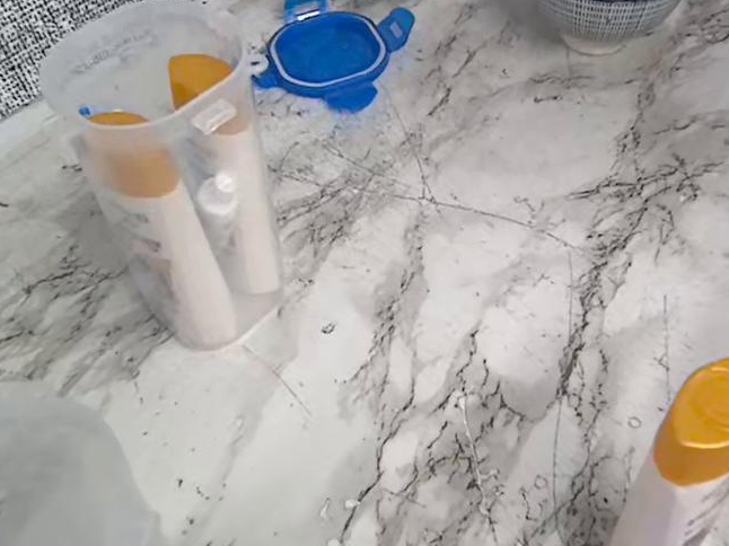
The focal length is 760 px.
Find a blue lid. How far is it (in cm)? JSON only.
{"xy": [331, 53], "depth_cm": 50.8}
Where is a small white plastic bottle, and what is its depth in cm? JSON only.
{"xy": [714, 424], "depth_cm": 21.1}
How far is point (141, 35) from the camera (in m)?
0.318
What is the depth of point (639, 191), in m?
0.428
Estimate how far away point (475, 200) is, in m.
0.426
